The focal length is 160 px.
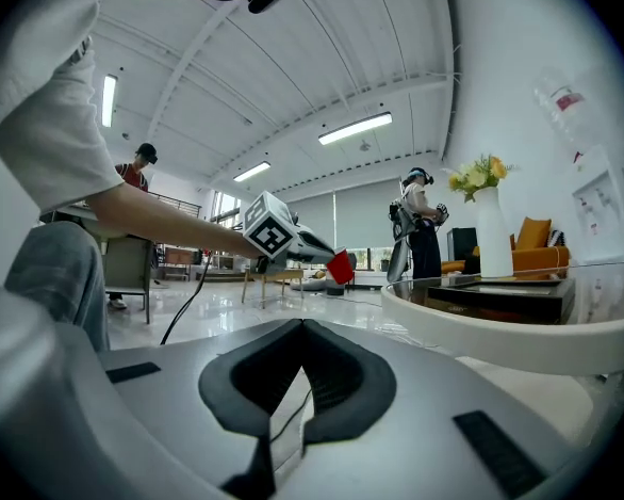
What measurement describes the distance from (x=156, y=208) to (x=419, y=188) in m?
1.786

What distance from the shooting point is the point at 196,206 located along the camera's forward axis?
5.893 metres

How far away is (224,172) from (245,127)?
153.6 centimetres

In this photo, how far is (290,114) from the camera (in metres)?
2.092

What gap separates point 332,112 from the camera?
1908 millimetres

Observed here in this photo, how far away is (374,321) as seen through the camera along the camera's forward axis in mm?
1343

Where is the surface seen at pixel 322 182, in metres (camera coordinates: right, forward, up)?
(0.291, 4.223, 1.858)

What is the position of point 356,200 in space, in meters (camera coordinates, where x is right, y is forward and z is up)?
(1.115, 3.850, 1.220)

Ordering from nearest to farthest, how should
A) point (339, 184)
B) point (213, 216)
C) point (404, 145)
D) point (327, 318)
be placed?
point (327, 318) < point (404, 145) < point (339, 184) < point (213, 216)

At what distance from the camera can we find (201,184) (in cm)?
370.8

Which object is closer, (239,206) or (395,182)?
(395,182)

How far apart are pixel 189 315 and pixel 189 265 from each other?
9.285 feet

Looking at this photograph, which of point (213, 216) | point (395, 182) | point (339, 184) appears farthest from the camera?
point (213, 216)

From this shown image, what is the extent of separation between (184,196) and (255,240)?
7.827 m

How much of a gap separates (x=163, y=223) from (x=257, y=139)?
10.916ft

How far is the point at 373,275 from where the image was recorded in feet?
10.956

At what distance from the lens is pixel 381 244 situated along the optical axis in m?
3.465

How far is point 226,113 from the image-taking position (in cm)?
190.0

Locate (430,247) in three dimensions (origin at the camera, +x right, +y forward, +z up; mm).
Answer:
(1071, 1276, 8)

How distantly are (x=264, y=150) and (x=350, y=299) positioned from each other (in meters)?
3.128

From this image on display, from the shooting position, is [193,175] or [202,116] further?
[193,175]

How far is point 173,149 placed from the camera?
2457 mm

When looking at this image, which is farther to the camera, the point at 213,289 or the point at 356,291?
the point at 356,291
